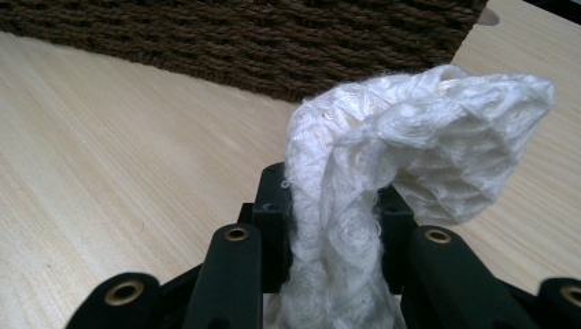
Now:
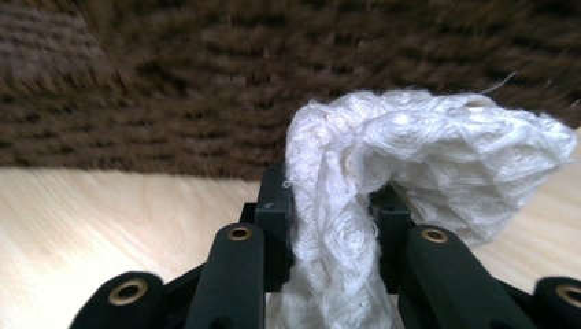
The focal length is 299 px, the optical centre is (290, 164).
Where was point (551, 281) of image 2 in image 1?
on the gripper
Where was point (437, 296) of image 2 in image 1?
on the gripper
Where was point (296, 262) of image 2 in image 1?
moved
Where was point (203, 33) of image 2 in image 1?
out of view
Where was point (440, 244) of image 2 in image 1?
on the gripper
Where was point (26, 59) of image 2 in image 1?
out of view
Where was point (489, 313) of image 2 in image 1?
on the gripper
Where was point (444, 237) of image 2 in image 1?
on the gripper
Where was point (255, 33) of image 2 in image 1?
out of view
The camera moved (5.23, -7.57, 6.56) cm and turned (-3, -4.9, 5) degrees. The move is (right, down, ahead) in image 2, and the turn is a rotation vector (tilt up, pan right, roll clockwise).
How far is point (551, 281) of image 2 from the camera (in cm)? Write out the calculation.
Same point in image 1: it moves with the camera, so can't triangulate
Depth ≈ 5.7 cm
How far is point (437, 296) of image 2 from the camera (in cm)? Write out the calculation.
Same point in image 1: it moves with the camera, so can't triangulate
Depth ≈ 5.4 cm
